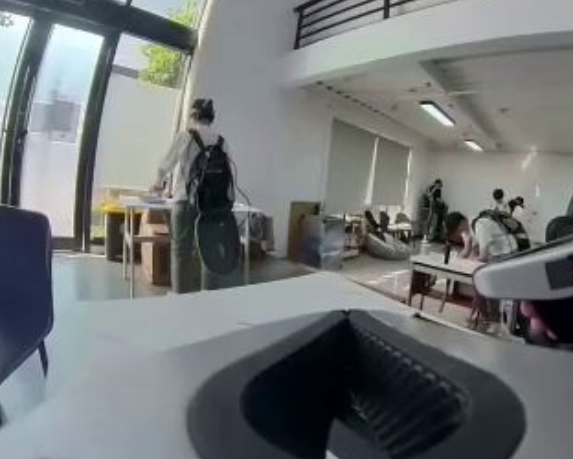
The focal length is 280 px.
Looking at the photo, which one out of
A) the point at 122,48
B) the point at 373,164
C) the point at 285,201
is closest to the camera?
the point at 122,48

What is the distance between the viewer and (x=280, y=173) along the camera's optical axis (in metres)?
4.063

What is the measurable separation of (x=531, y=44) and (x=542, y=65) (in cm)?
92.9

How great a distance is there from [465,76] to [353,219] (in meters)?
3.365

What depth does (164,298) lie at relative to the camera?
0.618m

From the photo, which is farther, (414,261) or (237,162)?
(237,162)

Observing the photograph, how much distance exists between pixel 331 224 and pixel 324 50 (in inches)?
98.36

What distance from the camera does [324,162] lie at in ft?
15.064

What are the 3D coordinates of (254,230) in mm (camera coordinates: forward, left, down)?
(3639, 412, 15)

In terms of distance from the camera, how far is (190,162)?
81.63 inches

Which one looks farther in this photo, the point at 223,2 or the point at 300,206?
the point at 300,206

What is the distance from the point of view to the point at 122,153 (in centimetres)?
298.6

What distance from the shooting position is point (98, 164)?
285.4 cm

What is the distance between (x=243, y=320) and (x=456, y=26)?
2747 mm

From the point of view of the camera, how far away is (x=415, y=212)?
5.296 metres

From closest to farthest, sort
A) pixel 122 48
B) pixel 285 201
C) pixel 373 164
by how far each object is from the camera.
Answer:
pixel 122 48
pixel 285 201
pixel 373 164

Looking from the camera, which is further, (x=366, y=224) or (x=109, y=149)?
(x=366, y=224)

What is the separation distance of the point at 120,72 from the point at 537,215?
706.0 centimetres

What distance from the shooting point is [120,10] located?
2416 millimetres

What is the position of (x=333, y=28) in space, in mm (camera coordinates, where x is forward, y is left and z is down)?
(3105, -529, -2703)

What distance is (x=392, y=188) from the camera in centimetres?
561.8

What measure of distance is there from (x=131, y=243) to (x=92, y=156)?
4.351 feet

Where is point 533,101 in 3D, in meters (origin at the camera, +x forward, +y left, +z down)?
(2.734, -3.550, -1.774)
